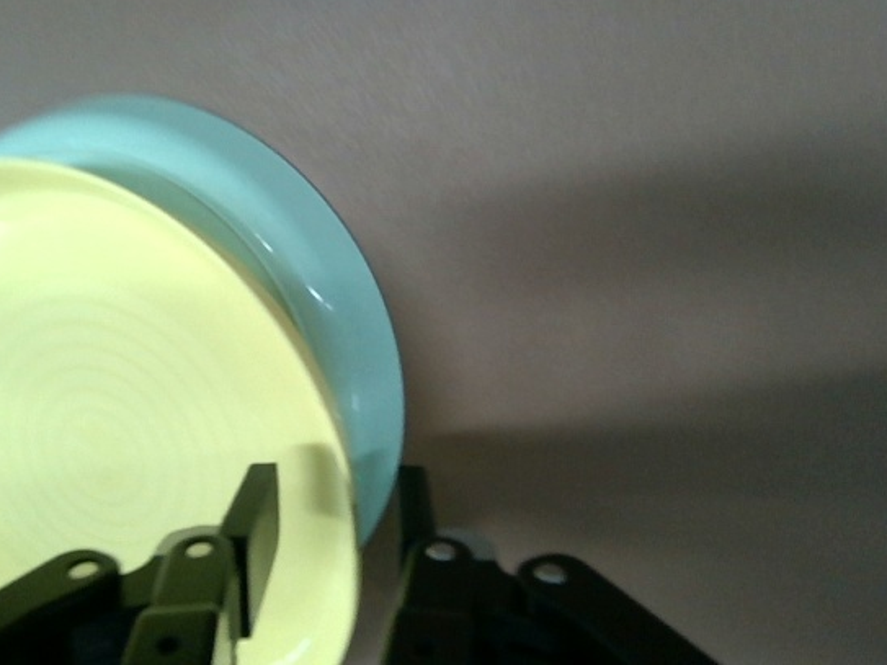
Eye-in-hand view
Q1. How far must the arm move sideways so the gripper is aligned with the bright yellow round plate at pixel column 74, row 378?
[a] left: 84 mm
[b] right: 84 mm
A1. [a]

Q2. Along the gripper's forward direction, how far do the fingertips have left to the bright yellow round plate?
[a] 51 mm
[b] 34 mm
A2. [b]

Q3. vertical distance from gripper axis to the bright yellow round plate (tool frame)?
[a] up: 24 mm
[b] down: 24 mm
A3. [a]

